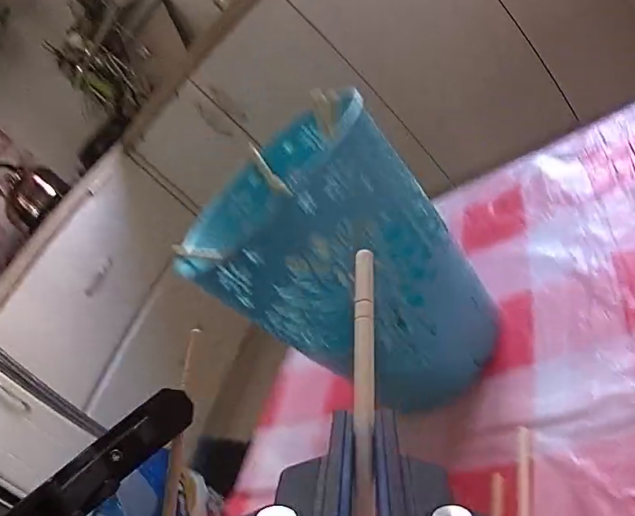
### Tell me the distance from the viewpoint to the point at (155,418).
roughly 0.183 m

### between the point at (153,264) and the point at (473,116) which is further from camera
the point at (153,264)

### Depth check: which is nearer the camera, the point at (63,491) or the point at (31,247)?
the point at (63,491)

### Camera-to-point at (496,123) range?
roughly 1.047 m

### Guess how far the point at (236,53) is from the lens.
roughly 1.118 m

